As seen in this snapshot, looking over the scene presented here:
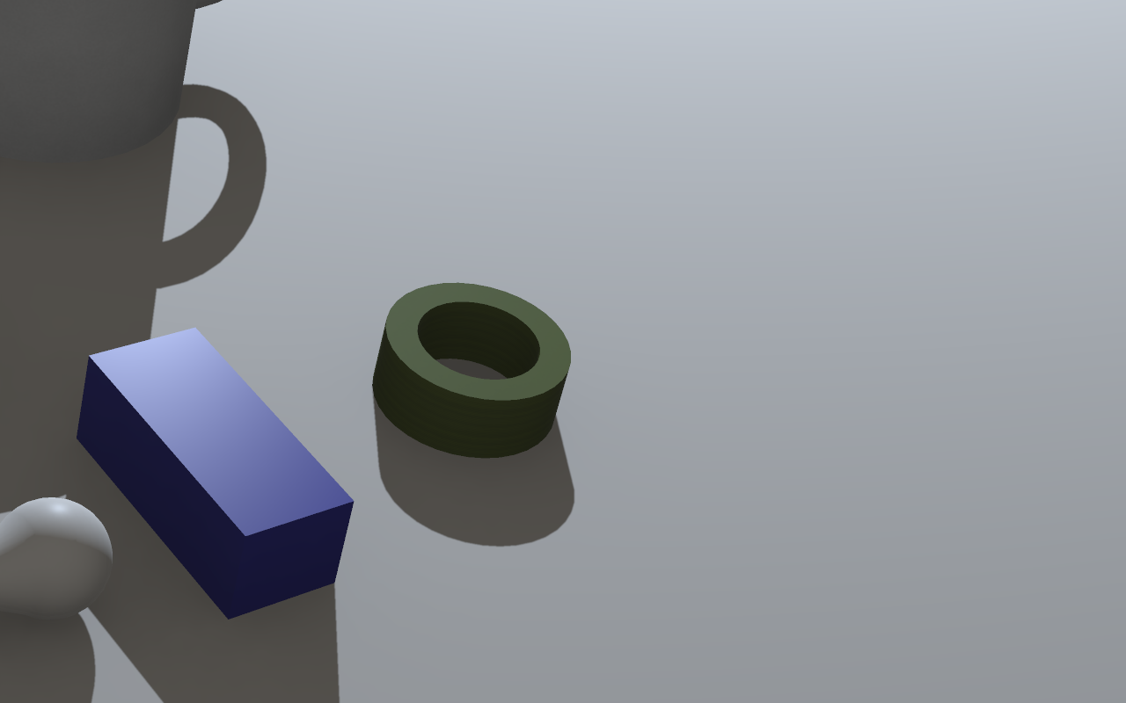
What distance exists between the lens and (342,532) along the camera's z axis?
1.985 feet

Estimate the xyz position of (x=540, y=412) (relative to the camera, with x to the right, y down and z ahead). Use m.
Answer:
(-0.006, 0.015, 0.665)

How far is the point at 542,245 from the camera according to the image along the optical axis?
74.6 centimetres

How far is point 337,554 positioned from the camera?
23.98 inches

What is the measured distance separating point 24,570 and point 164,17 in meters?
0.204

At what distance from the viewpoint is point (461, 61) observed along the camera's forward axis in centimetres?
81.6

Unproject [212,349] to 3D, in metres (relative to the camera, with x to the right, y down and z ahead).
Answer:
(-0.084, -0.001, 0.633)

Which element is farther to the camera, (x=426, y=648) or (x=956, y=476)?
(x=956, y=476)

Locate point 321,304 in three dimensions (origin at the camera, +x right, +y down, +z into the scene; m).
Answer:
(-0.064, -0.013, 0.700)

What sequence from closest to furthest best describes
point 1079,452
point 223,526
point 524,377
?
point 223,526 → point 524,377 → point 1079,452

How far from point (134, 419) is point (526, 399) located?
0.334 feet

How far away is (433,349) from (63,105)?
0.123 metres

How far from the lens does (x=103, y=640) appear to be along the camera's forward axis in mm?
584

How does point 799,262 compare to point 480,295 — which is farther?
point 799,262

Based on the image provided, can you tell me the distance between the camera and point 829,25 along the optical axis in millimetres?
890

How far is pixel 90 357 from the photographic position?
62.0 cm

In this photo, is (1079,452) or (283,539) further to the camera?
(1079,452)

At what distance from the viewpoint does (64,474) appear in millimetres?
624

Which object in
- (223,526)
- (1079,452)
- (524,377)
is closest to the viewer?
(223,526)

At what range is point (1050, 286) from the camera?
0.790 m

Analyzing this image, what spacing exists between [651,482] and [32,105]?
198 mm

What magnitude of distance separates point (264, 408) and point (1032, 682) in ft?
0.651

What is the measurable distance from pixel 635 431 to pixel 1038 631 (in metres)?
0.115
